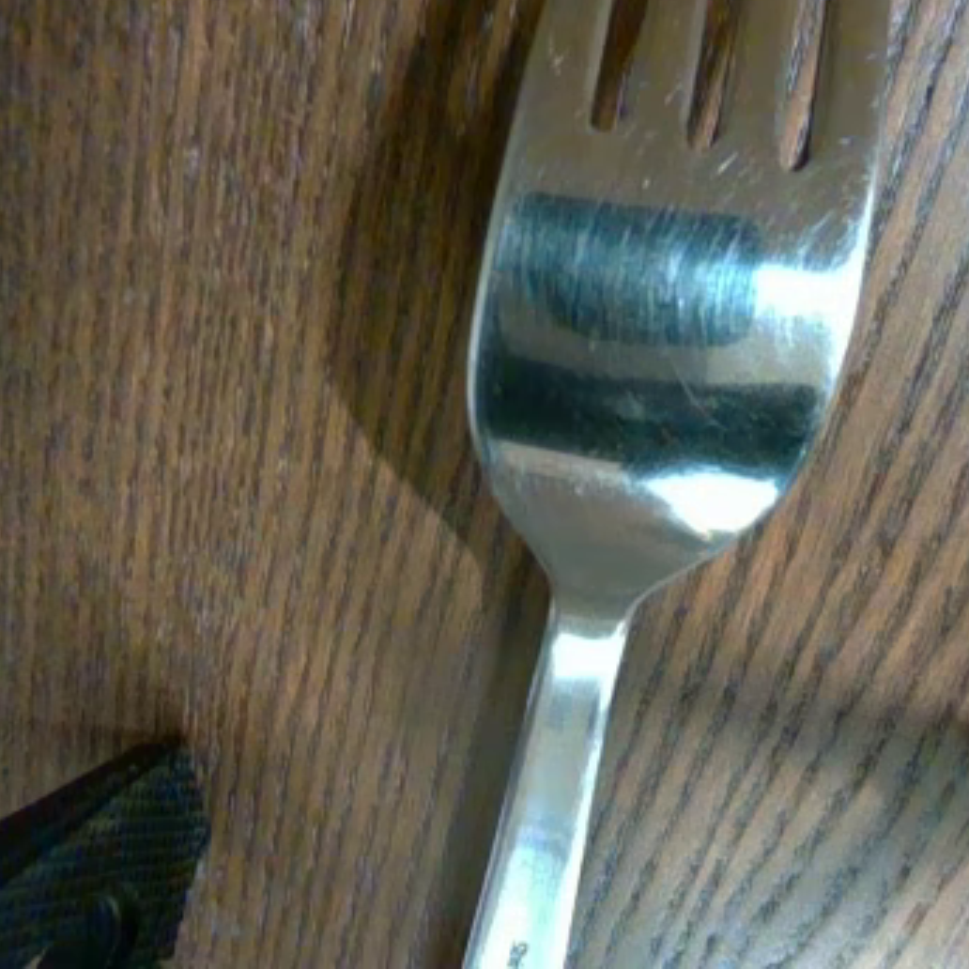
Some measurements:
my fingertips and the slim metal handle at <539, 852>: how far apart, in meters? approximately 0.009 meters
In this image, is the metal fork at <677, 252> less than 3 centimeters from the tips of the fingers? no
